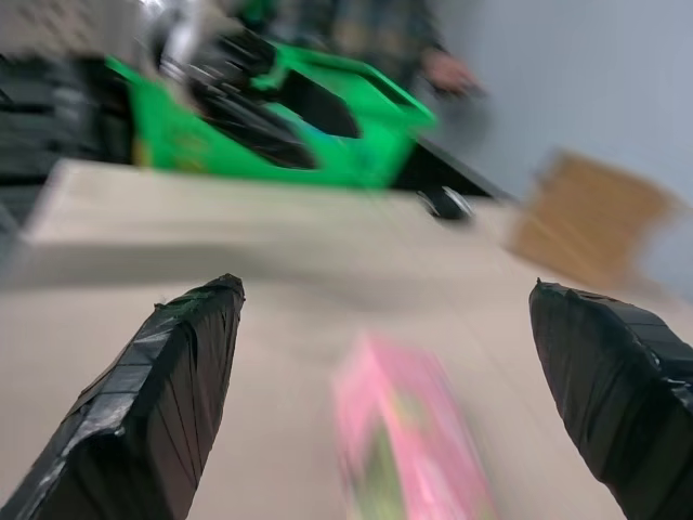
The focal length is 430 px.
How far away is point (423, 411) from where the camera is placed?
0.234m

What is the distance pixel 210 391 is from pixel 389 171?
60.0 cm

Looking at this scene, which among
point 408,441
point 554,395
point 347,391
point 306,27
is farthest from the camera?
point 306,27

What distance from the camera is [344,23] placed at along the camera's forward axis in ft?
2.957

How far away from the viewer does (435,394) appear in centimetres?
25.0

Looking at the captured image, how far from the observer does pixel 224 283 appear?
0.319 feet

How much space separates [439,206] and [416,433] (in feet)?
1.381

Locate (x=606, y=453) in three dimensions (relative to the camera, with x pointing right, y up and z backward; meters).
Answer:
(0.045, -0.033, -0.072)

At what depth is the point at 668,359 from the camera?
6.2cm

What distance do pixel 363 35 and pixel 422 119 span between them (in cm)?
43.5

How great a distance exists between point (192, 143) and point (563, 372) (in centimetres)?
55.5

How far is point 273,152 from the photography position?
259 millimetres

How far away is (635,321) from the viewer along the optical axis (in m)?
0.071

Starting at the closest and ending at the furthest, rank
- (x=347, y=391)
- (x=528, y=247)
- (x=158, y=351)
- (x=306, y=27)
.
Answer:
1. (x=158, y=351)
2. (x=347, y=391)
3. (x=528, y=247)
4. (x=306, y=27)

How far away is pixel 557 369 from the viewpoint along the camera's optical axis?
0.293 ft

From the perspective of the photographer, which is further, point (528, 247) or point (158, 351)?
point (528, 247)

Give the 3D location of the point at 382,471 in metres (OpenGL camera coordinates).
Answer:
(0.019, -0.106, -0.213)

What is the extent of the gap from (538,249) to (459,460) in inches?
15.36

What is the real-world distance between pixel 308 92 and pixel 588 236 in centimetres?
37.7

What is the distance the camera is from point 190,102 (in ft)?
0.907

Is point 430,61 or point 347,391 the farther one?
point 430,61

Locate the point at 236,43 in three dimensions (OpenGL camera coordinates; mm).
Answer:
(-74, 149, -288)

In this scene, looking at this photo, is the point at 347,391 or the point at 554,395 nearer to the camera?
the point at 554,395
